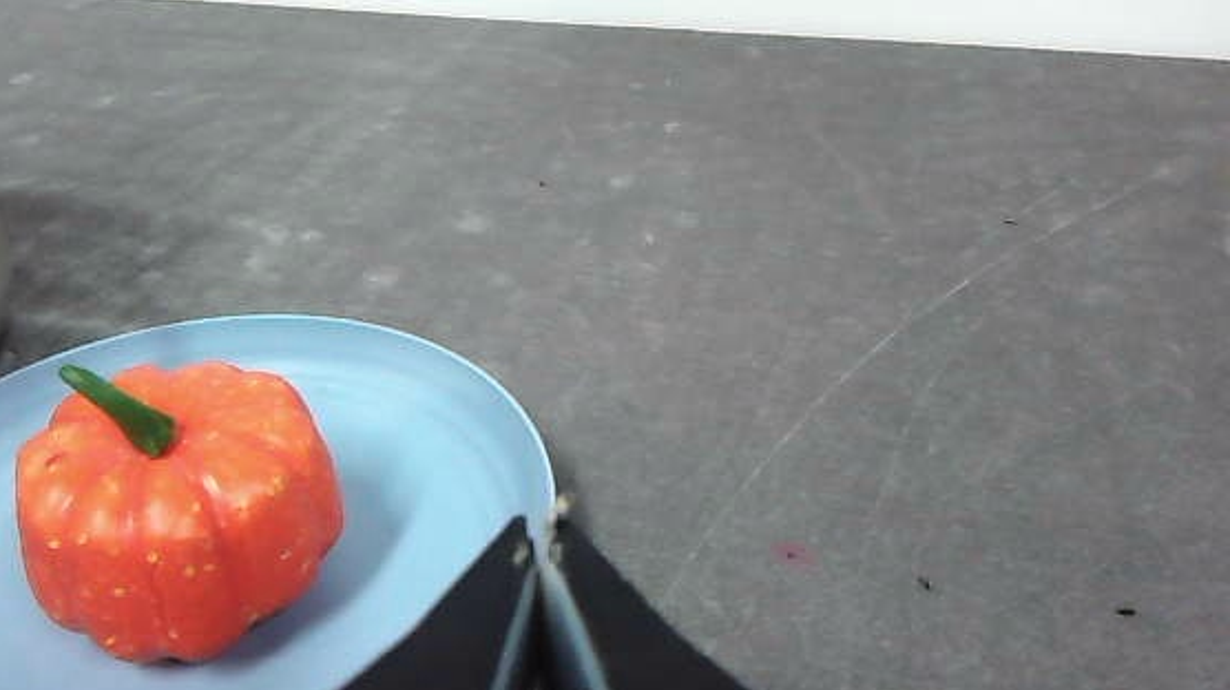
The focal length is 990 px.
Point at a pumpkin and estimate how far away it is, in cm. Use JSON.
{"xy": [180, 516], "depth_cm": 23.4}
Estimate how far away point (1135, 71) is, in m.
0.643
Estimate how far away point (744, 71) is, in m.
0.655
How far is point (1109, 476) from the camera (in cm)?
31.9
